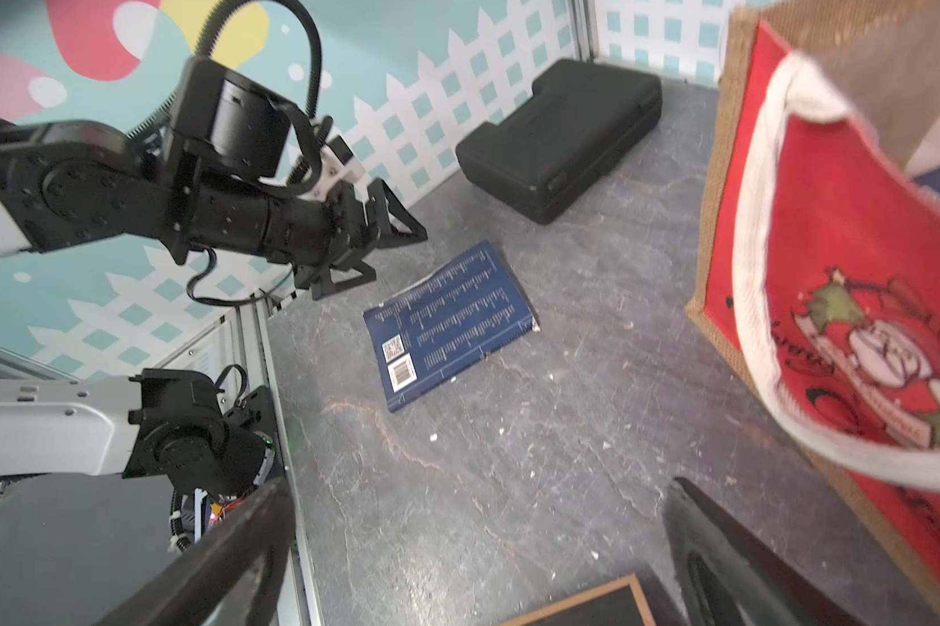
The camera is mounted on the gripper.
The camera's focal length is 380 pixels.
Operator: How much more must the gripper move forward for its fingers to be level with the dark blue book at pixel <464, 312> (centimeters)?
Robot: 32.9
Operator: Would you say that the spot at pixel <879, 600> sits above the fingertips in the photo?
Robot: no
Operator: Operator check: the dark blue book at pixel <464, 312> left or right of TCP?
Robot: left
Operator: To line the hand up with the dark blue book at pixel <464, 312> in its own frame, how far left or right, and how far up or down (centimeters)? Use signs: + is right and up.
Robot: -2.2, -13.0
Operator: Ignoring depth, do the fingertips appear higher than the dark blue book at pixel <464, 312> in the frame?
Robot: no
